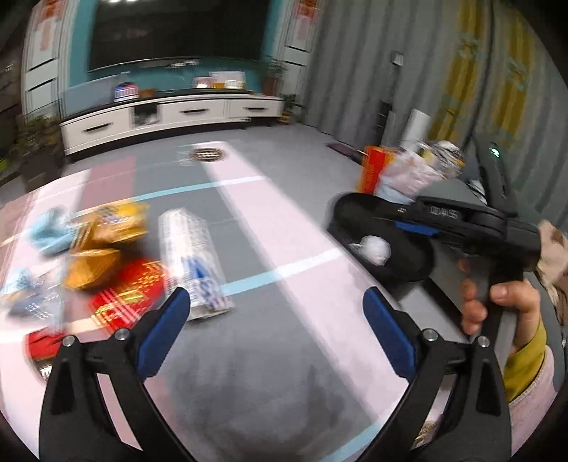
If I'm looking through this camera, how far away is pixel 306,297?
238mm

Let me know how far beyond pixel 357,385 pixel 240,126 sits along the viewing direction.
1808mm

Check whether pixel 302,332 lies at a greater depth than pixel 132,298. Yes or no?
yes

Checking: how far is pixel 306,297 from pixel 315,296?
11mm

